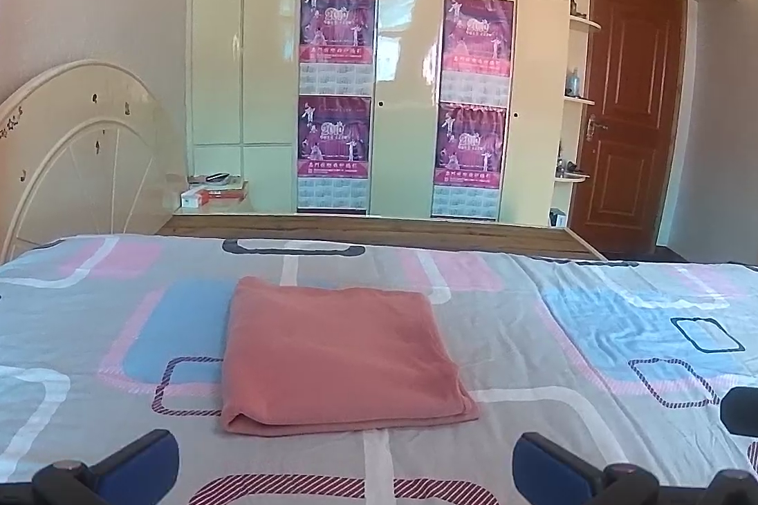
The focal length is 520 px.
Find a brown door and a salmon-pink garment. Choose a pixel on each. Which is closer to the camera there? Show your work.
Brown door: pixel (630, 122), depth ≈ 300.8 cm
Salmon-pink garment: pixel (339, 357), depth ≈ 56.4 cm
Compare the depths: 56.4 < 300.8
Answer: salmon-pink garment
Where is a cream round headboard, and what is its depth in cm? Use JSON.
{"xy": [77, 157], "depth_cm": 131.1}
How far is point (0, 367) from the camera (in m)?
0.497
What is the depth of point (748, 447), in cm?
42.2
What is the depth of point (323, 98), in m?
2.523
